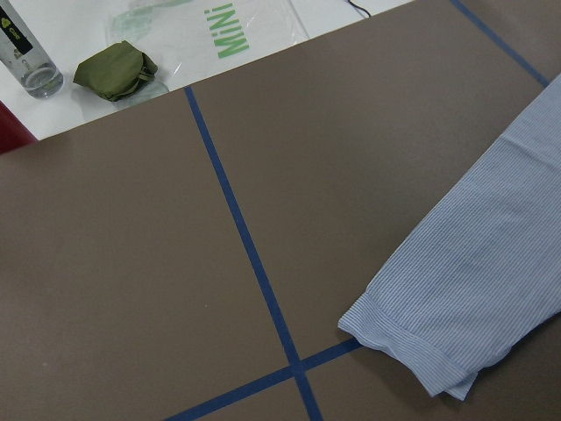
Measured from the camera, the point at column 388, row 89 sits behind the point at column 55, row 384 by 13.9 centimetres.
The vector from the point at column 264, row 235 to the point at column 255, row 131 has a length of 14.7 centimetres.
Between the point at column 264, row 235 and the point at column 315, row 128, the object deeper in the scene is the point at column 315, row 128.
The distance between the lens and the point at column 255, row 131 is 50.5 centimetres.
The camera depth at the point at column 388, row 103 is 50.2 centimetres.
Straight-line distance, the point at column 192, row 161 to the point at column 388, row 103: 25.0 centimetres.
The picture puts the point at column 192, row 161 at a depth of 49.2 centimetres.
